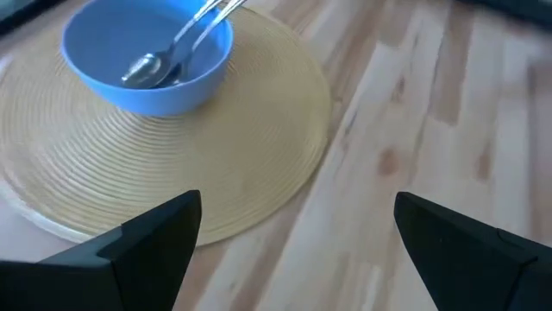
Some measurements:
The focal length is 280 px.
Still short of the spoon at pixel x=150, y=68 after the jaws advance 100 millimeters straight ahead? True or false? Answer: True.
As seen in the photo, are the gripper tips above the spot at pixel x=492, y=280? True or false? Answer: True.
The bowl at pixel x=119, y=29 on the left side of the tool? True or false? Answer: True.
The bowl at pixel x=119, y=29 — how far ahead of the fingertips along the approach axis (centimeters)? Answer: Approximately 22.4 centimeters.
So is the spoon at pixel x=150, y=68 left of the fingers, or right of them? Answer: Left.
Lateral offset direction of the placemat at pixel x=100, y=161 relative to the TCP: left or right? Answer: Left.
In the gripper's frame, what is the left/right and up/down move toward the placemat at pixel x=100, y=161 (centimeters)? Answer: Left: 18.4 centimeters, then down: 3.9 centimeters.
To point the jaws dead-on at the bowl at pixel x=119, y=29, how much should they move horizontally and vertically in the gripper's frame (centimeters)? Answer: Left: 17.9 centimeters, then up: 8.4 centimeters.
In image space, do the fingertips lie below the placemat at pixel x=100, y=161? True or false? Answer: True.
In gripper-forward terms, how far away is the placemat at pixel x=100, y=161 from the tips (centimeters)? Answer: Approximately 15.7 centimeters.
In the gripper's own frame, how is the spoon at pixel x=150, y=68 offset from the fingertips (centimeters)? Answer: Left: 14.6 centimeters, then up: 4.5 centimeters, then forward: 21.3 centimeters.
